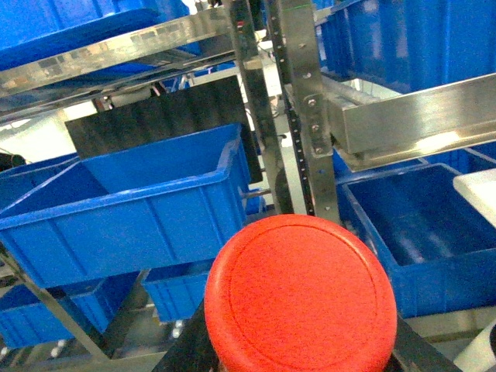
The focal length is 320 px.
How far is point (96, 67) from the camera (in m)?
0.497
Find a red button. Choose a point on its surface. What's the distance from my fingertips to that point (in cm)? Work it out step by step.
Where the fingertips would meet: at (282, 262), depth: about 10.0 cm
Red button: at (301, 294), depth: about 6.5 cm
Forward = object depth - fingertip depth = 6.5 - 10.0 = -3.5 cm
Right of the fingertips: about 0.1 cm
Down from the fingertips: about -0.1 cm
Straight-line distance = sqrt(forward^2 + right^2 + down^2) = sqrt((-3.5)^2 + 0.1^2 + (-0.1)^2) = 3.5 cm
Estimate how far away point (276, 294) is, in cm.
6.5
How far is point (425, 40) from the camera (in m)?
0.407
